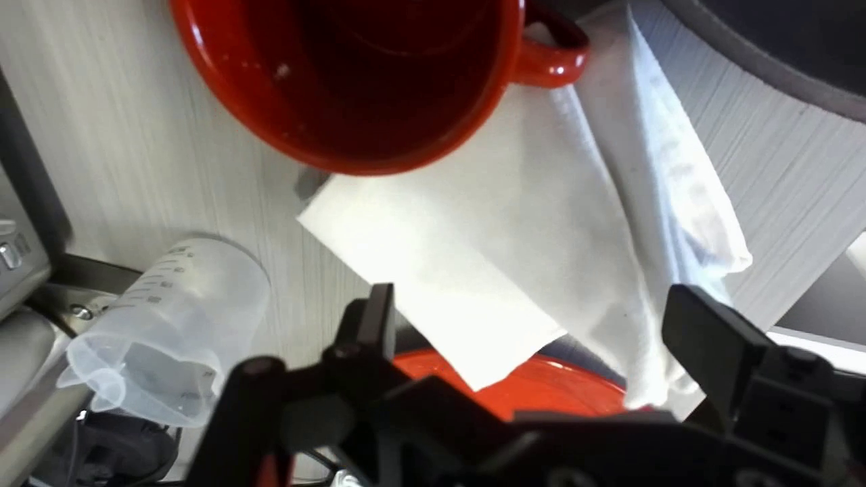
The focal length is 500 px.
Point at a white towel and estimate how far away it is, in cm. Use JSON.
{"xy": [533, 239], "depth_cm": 21.9}
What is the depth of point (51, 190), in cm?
29.6
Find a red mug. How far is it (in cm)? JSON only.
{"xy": [362, 82], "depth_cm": 18.8}
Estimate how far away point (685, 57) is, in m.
0.185
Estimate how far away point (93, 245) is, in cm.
32.4
